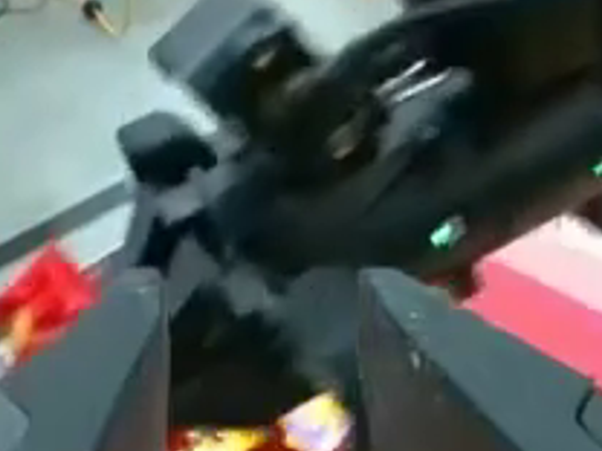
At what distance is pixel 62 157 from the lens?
2298 millimetres

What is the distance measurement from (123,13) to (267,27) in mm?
2898

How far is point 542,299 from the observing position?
44.8 centimetres

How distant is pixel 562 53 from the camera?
27.0 cm

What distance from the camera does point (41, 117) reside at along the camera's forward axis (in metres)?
2.463

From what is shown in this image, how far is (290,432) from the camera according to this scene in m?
0.418

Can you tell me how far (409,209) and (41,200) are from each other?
1.978 metres

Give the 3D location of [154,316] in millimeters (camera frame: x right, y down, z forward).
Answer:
(-14, 9, 91)

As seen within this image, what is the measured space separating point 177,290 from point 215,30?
0.242 ft

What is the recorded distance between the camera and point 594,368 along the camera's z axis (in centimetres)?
44.1

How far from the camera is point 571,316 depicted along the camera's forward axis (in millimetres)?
441

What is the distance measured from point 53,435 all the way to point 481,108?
0.227 metres

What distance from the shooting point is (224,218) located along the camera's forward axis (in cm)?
26.9

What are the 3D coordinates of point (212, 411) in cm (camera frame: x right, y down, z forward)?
(-2.7, 5.4, 27.8)

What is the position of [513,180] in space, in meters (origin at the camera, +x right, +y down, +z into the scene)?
(0.060, -0.014, 0.281)

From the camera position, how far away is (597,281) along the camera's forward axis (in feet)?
1.576
